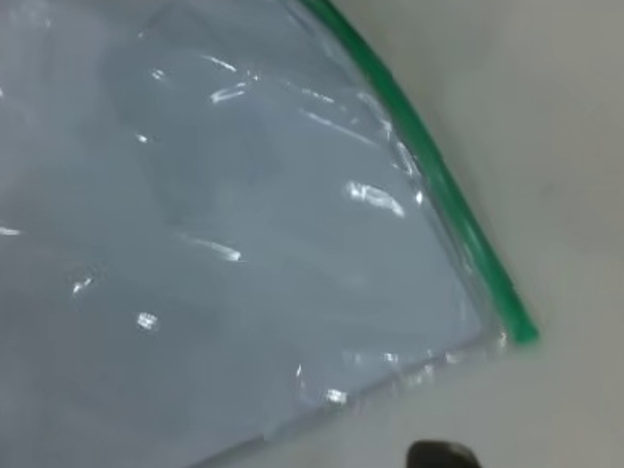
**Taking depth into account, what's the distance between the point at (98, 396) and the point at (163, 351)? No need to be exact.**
3cm

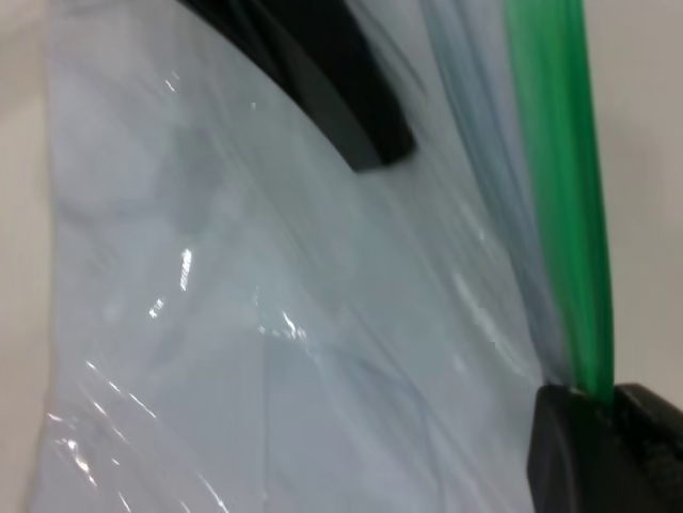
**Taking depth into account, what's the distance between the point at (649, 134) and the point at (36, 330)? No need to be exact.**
23cm

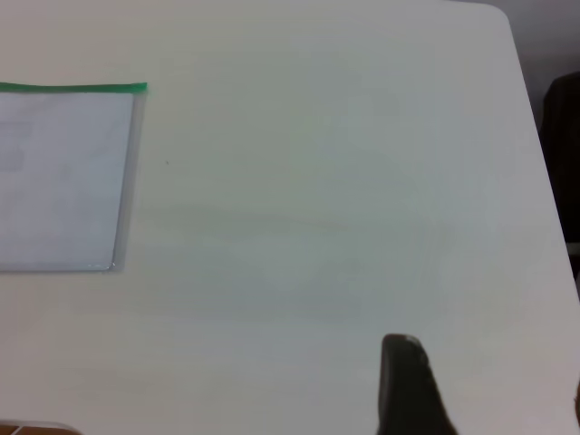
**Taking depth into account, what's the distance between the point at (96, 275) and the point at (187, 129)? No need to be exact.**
18cm

